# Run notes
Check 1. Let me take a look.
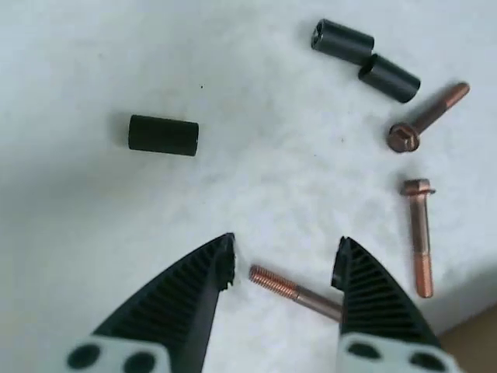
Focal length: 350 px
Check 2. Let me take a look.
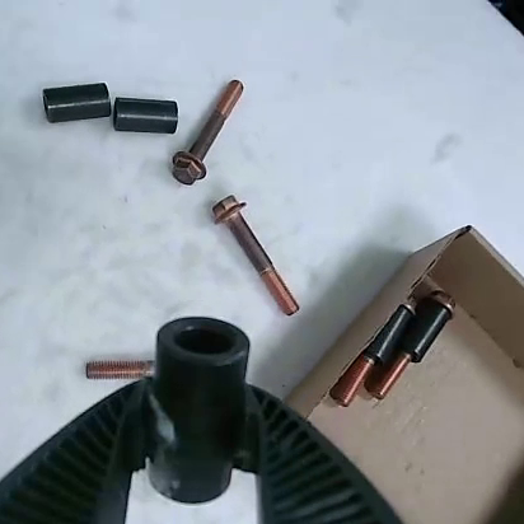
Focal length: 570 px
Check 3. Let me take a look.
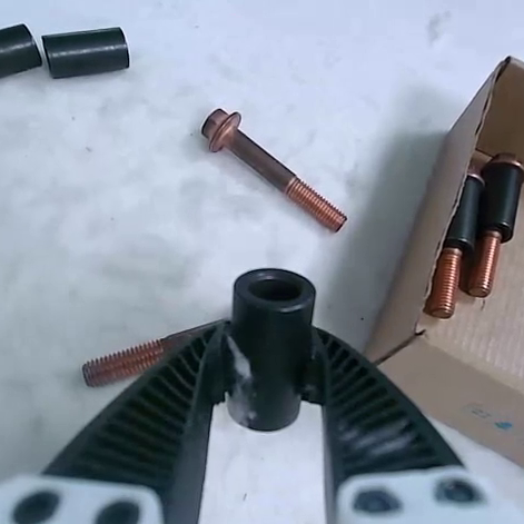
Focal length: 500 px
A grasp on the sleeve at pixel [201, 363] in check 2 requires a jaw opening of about 0.8 in.
